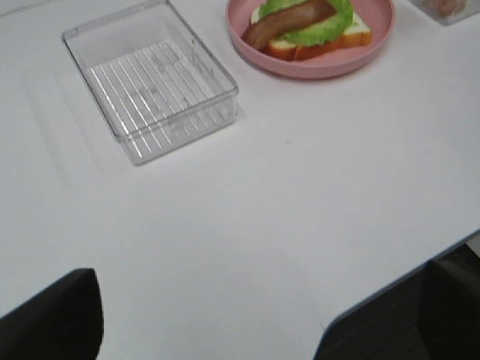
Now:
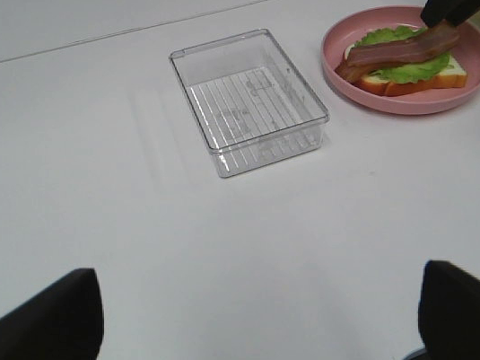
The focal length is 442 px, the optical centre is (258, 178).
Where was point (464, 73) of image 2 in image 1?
[368, 29]
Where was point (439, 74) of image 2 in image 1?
[344, 33]
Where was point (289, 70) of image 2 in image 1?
[194, 41]
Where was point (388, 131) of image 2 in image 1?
[300, 97]
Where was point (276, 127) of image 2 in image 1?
[188, 105]
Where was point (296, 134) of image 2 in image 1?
[209, 109]
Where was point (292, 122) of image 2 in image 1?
[203, 97]
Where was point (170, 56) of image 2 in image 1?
[63, 36]
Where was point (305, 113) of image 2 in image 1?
[216, 86]
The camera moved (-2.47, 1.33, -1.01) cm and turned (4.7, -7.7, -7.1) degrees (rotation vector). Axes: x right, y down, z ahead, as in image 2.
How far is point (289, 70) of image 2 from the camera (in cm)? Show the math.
Same point in image 1: (194, 41)
Lens distortion: small
With the camera's turn undone = (194, 41) rotated by (-4.7, 7.7, 7.1) degrees = (269, 78)
Shift in x = 269 − 289 = -20 px
Pixels from centre = 269 − 258 = 11 px
Depth = (focal length × move right − pixels from centre × move ahead) ÷ shift = (442 × (-2.47) − 11 × (-1.01)) ÷ (-20) = (-1091.74 − (-11.11)) ÷ (-20) = -1080.63 ÷ (-20) = 54.0 cm
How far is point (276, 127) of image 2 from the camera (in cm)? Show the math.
Same point in image 1: (188, 105)
Lens distortion: small
With the camera's turn undone = (188, 105) rotated by (-4.7, 7.7, 7.1) degrees = (255, 138)
Shift in x = 255 − 276 = -21 px
Pixels from centre = 255 − 258 = -3 px
Depth = (focal length × move right − pixels from centre × move ahead) ÷ shift = (442 × (-2.47) − (-3) × (-1.01)) ÷ (-21) = (-1091.74 − 3.03) ÷ (-21) = -1094.77 ÷ (-21) = 52.1 cm
